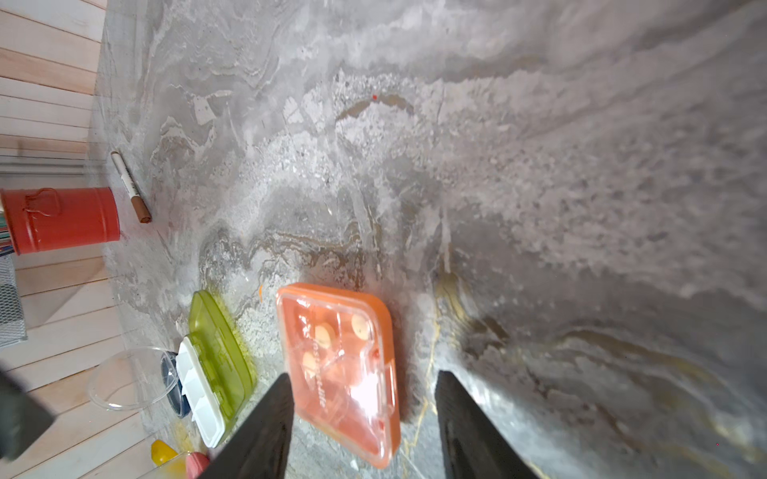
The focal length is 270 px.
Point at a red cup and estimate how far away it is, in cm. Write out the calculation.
Location: (62, 220)
Endpoints: (58, 189), (60, 248)
Apparent span = sqrt((60 - 58)^2 + (248 - 189)^2) = 59 px
True span: about 8.7 cm
Depth = focal length * true span / apparent span = 270 * 8.7 / 59 = 39.8 cm
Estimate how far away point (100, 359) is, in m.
0.640
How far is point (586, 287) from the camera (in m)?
0.076
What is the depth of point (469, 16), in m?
0.084
